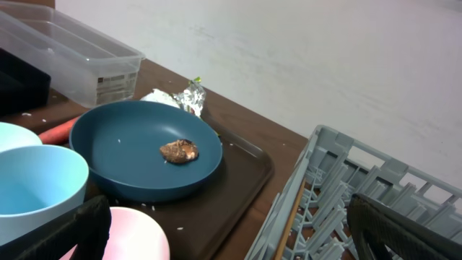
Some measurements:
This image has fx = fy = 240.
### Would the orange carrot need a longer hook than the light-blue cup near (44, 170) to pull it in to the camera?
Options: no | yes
yes

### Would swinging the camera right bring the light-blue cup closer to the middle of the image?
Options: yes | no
no

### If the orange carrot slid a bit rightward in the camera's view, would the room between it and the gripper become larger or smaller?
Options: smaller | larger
smaller

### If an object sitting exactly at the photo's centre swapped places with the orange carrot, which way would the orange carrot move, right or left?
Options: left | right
right

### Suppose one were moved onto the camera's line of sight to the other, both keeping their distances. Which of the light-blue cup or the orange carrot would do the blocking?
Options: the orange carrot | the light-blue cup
the light-blue cup

